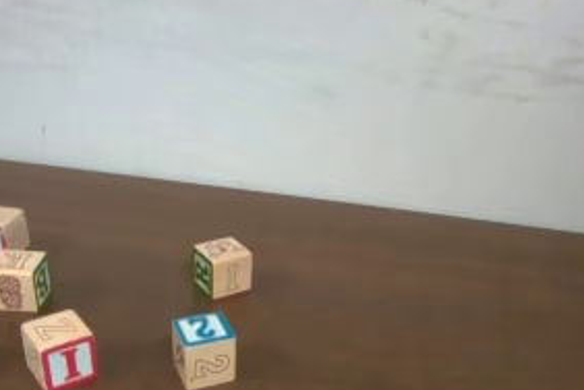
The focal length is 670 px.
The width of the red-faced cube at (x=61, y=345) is 3.5 centimetres.
